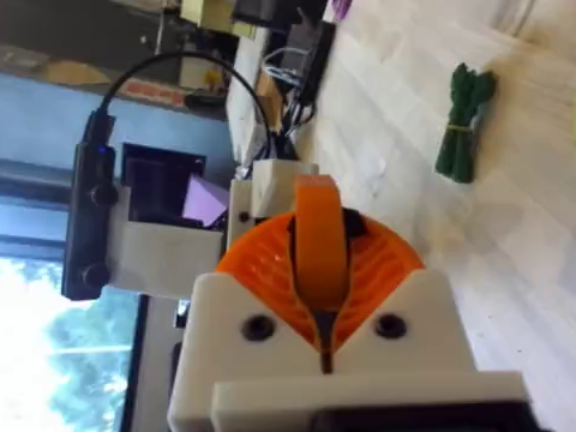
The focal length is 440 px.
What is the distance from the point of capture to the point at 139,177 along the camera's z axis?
225.2cm

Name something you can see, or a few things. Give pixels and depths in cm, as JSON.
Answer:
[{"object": "dark green vegetable", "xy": [462, 118], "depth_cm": 37.3}]

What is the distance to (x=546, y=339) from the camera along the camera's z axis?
0.28 m

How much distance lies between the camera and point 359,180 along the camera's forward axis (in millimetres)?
608

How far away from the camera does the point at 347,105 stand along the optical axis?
69.9cm

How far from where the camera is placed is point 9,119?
3.16 m

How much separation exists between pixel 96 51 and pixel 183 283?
12.334ft

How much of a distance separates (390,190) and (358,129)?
157 mm

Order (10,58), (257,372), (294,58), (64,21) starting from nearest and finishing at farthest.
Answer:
(257,372)
(294,58)
(10,58)
(64,21)

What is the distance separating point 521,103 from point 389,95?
0.24m

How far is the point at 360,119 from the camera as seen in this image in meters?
0.64

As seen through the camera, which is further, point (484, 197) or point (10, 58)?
point (10, 58)

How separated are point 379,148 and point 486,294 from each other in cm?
27.2

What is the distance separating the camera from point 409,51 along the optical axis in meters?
0.52

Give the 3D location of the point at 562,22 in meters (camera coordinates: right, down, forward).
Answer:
(0.201, -0.143, 0.307)

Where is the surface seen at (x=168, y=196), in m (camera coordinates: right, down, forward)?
(-0.618, -0.104, 2.328)

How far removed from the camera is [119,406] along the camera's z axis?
3.55 meters

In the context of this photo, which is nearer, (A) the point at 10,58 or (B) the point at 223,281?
(B) the point at 223,281
